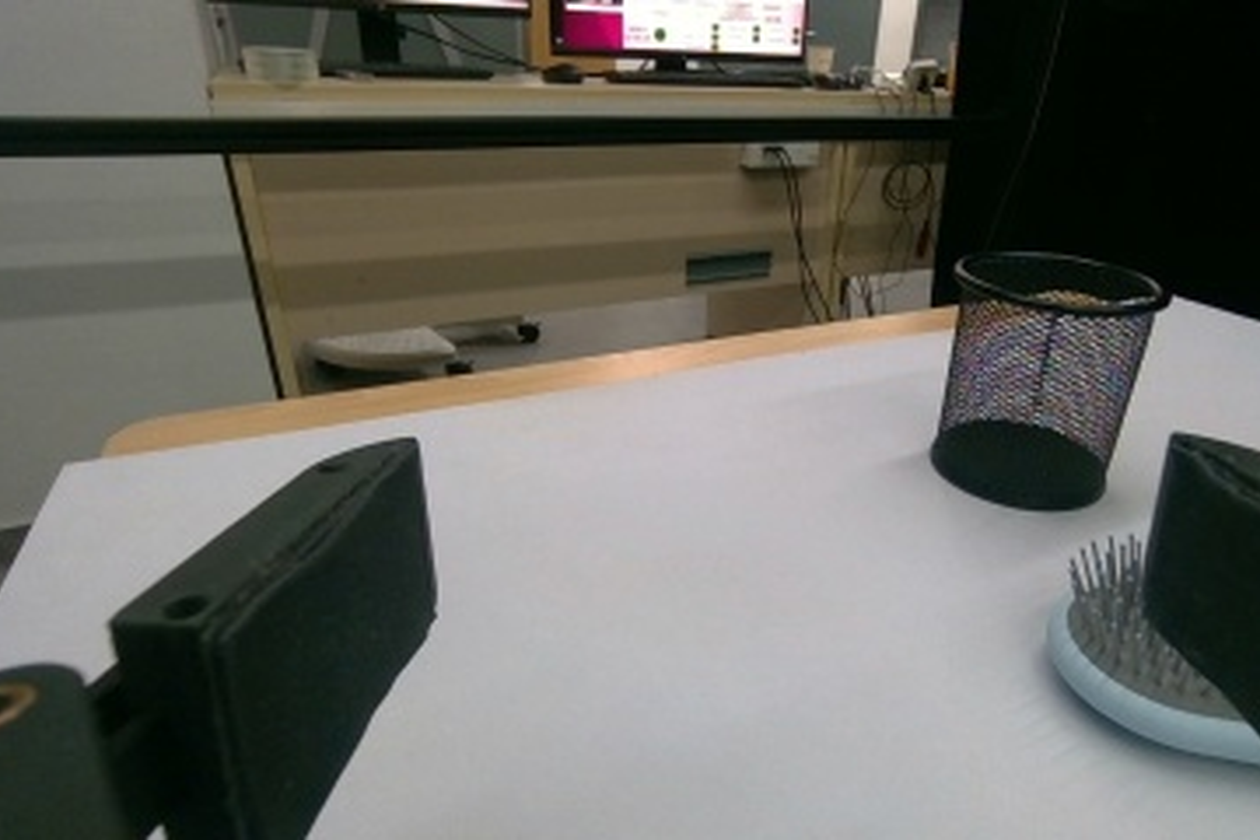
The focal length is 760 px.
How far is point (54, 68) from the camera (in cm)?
103.8
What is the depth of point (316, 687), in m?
0.068
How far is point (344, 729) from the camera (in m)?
0.073
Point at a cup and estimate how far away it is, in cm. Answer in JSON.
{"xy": [1062, 309], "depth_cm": 30.1}
